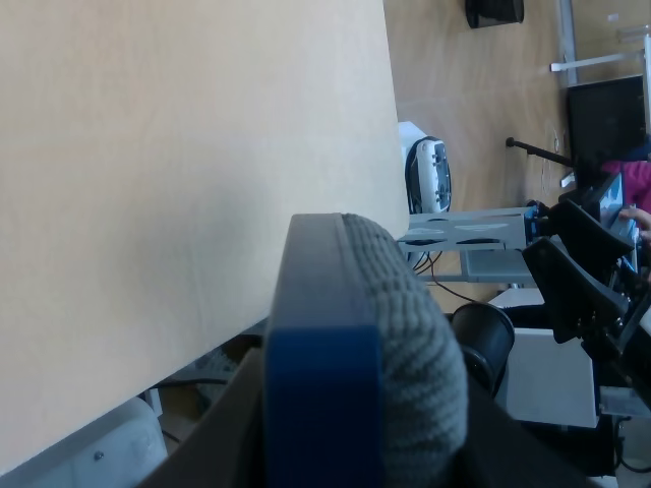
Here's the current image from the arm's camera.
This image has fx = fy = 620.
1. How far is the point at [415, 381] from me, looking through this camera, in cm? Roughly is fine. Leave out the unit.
8
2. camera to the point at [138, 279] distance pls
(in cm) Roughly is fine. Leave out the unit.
47
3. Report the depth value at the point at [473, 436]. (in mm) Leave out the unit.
84
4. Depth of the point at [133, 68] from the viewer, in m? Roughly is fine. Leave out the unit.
0.47
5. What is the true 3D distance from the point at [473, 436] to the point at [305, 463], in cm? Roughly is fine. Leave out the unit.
2
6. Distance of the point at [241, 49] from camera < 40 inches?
yes
